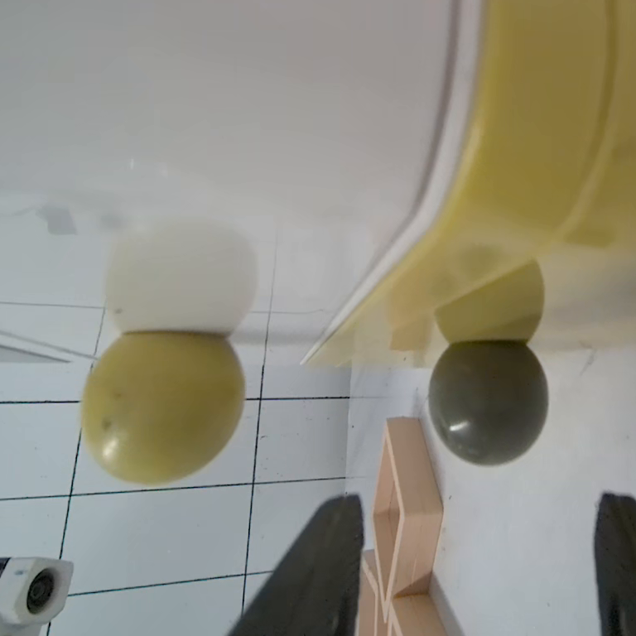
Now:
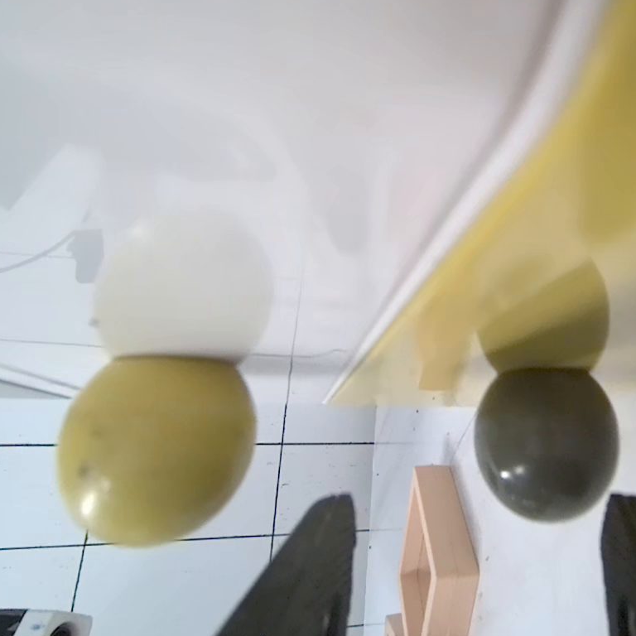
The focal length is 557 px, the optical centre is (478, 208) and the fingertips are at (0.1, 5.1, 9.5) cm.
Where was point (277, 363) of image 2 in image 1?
[260, 334]
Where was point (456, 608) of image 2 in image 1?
[422, 541]
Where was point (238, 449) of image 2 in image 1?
[231, 405]
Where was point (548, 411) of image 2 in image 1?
[488, 377]
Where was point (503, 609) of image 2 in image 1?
[463, 540]
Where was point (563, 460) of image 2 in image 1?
[501, 415]
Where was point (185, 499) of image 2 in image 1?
[190, 446]
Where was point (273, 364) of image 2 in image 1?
[257, 335]
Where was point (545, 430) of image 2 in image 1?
[486, 392]
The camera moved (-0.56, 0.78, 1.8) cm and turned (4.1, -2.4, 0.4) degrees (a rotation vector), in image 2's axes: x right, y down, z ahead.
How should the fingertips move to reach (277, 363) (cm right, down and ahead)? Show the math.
Match in image 1: (260, 334)
Lens distortion: small, but non-square pixels can throw off triangulation
Estimated depth: about 10.2 cm
Right of the camera: about -3.7 cm
Down from the camera: about 2.6 cm
From the fingertips = (right, down, depth) - fingertips = (-3.7, 2.6, 10.2) - (0.1, 5.1, 9.5) = (-3.8, -2.5, 0.7) cm
Would the fingertips close on that exact spot? no
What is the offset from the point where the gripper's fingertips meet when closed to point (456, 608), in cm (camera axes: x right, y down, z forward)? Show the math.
Match in image 1: (422, 541)
Lens distortion: small
Corrected for the turn = (422, 541) rotated by (-4.1, 2.4, -0.4) degrees = (446, 597)
Disparity in y = 597 - 608 = -11 px
Pixels from centre = 597 - 208 = 389 px
Depth = (focal length * move down - pixels from centre * move ahead) / disparity = (557 * 0.78 - 389 * 1.8) / (-11) = (434.46 - 700.2) / (-11) = -265.74 / (-11) = 24.2 cm
Right of the camera: about -0.9 cm
Down from the camera: about 16.2 cm
From the fingertips = (right, down, depth) - fingertips = (-0.9, 16.2, 24.2) - (0.1, 5.1, 9.5) = (-1.0, 11.1, 14.7) cm
Would the fingertips close on that exact spot? no
